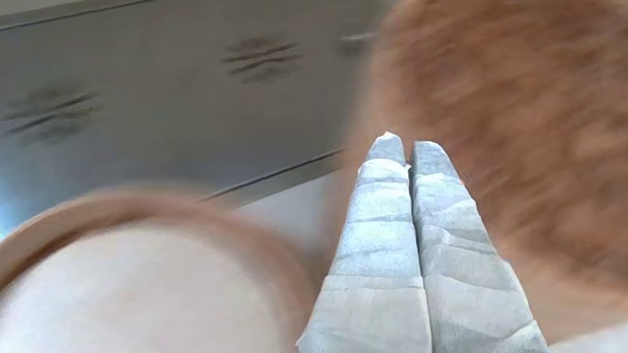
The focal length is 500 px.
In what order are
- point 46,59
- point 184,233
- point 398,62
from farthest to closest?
point 46,59
point 184,233
point 398,62

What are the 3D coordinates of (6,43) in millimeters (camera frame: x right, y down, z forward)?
(-388, -170, 667)

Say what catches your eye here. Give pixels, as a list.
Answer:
- lid (568,121)

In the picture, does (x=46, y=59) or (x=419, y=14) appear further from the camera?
(x=46, y=59)

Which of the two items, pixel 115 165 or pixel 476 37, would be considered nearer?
pixel 476 37

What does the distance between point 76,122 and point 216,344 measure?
361mm

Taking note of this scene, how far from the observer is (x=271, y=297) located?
0.437 m

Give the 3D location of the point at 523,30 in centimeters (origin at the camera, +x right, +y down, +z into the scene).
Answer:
(15.8, -11.0, 35.9)

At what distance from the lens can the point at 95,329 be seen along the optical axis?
16.14 inches

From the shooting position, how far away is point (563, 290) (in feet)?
0.847

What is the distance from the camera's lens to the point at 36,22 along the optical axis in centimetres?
68.1

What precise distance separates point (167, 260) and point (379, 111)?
0.812 feet

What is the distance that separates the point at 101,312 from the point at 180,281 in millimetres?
63

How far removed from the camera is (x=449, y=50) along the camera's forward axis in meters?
0.345

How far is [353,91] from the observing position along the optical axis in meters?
0.680

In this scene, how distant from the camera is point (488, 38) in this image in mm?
354

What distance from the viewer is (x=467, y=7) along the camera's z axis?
35.5 centimetres

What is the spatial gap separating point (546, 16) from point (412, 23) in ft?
0.370
